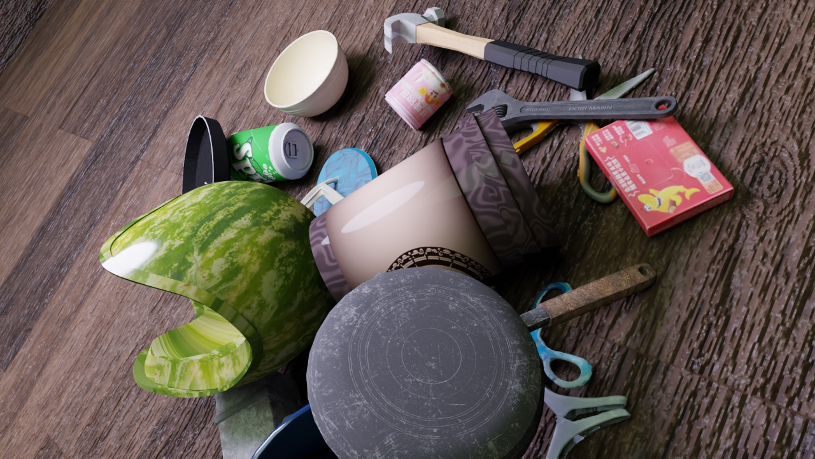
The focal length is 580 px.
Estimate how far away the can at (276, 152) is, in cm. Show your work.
Opposite edges: (229, 152), (314, 153)
Physical size across the line of sight ≈ 13.6 cm
Size in pixels = √((314 - 229)² + (153 - 152)²) = 85 px
Depth = focal length · physical size / size in pixels = 580 · 13.6 / 85 = 92.8 cm
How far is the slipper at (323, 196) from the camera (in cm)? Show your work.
Opposite edges: (364, 151), (331, 294)
Physical size across the line of sight ≈ 20.3 cm
Size in pixels = √((364 - 331)² + (294 - 151)²) = 147 px
Depth = focal length · physical size / size in pixels = 580 · 20.3 / 147 = 80.1 cm
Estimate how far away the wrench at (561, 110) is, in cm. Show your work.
Opposite edges: (467, 107), (671, 115)
Physical size across the line of sight ≈ 23.9 cm
Size in pixels = √((671 - 467)² + (115 - 107)²) = 204 px
Depth = focal length · physical size / size in pixels = 580 · 23.9 / 204 = 68.0 cm
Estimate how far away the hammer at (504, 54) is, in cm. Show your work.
Opposite edges: (383, 24), (600, 68)
Physical size across the line of sight ≈ 29.4 cm
Size in pixels = √((600 - 383)² + (68 - 24)²) = 221 px
Depth = focal length · physical size / size in pixels = 580 · 29.4 / 221 = 77.2 cm
